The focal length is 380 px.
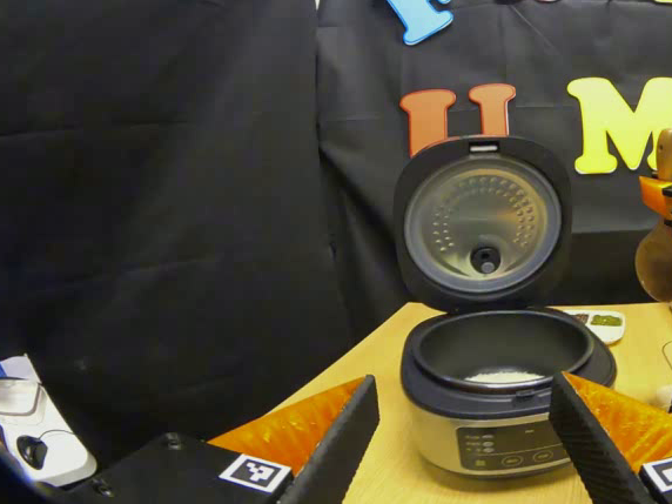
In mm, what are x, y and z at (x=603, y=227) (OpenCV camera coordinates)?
(668, -61, 769)

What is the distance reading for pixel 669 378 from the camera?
37.1 cm

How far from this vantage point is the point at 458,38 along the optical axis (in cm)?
86.7

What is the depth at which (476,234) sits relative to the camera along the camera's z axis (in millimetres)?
442

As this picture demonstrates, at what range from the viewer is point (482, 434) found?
0.282 meters

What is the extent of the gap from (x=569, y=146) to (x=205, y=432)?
130.2 centimetres

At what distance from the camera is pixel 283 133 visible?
100.2 centimetres

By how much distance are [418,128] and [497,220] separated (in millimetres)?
639

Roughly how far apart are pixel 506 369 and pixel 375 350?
0.325 m

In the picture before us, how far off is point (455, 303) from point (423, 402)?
0.189 metres

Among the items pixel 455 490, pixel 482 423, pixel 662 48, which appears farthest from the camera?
pixel 662 48

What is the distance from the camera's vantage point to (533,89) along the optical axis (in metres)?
0.799

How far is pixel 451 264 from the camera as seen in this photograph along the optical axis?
464 millimetres

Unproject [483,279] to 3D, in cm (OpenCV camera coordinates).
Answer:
(18.7, 4.2, 45.3)

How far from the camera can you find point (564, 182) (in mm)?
362

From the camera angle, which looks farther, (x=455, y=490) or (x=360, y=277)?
(x=360, y=277)

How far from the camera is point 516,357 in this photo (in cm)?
44.5

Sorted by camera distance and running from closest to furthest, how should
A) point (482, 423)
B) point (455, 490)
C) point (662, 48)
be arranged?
point (482, 423) < point (455, 490) < point (662, 48)

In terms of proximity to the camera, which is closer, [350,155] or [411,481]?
[411,481]

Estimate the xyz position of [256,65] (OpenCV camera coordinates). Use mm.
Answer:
(-269, -562, 921)

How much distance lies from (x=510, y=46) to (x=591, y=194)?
20.82 inches

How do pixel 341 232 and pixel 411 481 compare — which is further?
pixel 341 232

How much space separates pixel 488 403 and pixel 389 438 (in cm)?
22.1
